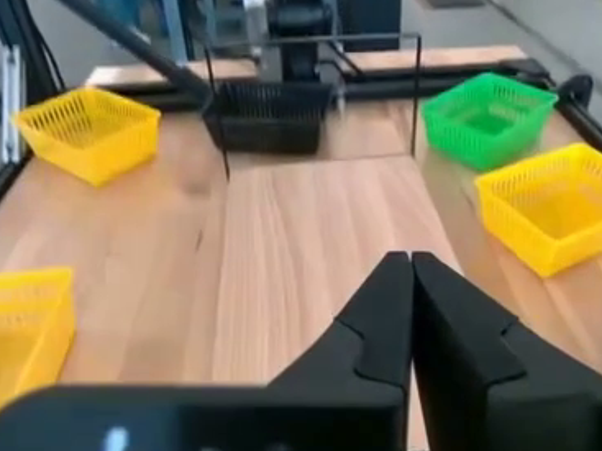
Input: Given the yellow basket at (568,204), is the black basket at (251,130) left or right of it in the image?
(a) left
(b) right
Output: (a) left
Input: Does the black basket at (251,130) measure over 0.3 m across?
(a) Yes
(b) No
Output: (b) No
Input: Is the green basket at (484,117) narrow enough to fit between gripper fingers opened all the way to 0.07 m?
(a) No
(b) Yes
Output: (a) No
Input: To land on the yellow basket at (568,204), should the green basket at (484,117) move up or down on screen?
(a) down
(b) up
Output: (a) down
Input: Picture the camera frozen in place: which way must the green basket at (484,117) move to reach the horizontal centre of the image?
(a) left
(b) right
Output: (a) left
